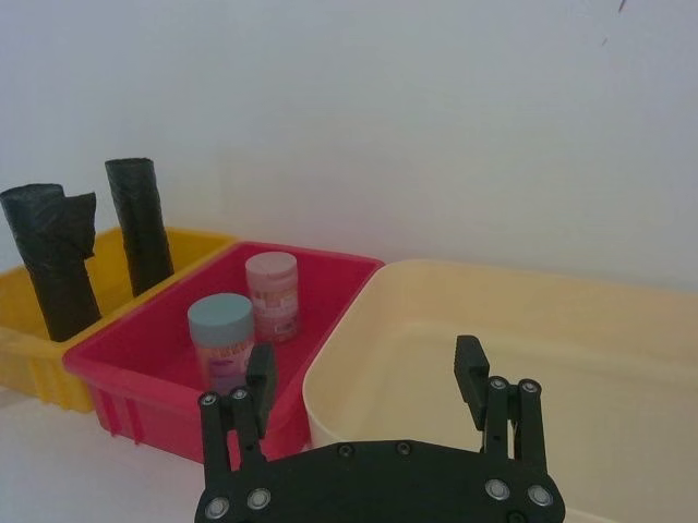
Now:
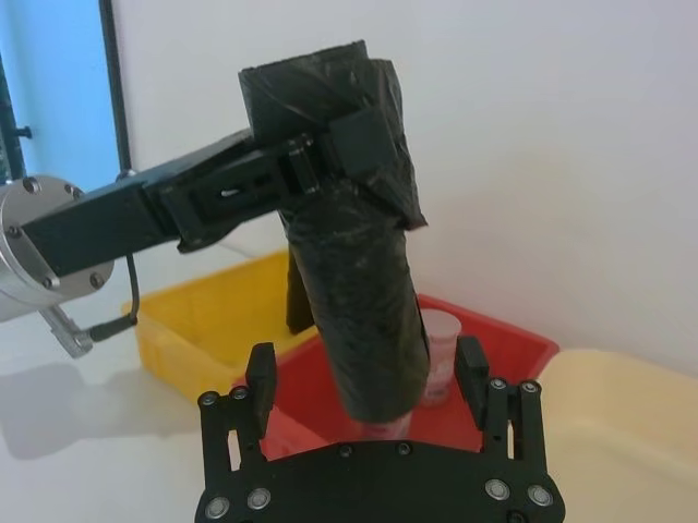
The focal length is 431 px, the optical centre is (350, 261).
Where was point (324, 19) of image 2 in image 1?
out of view
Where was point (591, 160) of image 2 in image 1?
[384, 96]
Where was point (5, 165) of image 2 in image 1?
out of view
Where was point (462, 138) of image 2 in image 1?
[274, 89]
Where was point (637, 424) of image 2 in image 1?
[452, 314]
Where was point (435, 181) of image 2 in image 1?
[258, 134]
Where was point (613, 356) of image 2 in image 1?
[426, 262]
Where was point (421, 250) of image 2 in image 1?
[259, 203]
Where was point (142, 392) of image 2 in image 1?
out of view
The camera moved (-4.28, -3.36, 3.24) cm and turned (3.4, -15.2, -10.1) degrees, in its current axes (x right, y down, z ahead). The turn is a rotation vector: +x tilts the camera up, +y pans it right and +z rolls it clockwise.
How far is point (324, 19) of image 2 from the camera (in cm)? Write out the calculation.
Same point in image 1: out of view, so can't triangulate
Estimated depth ~ 50.8 cm
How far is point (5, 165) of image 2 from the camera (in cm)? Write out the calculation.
Same point in image 1: out of view, so can't triangulate
Estimated depth ~ 128.6 cm
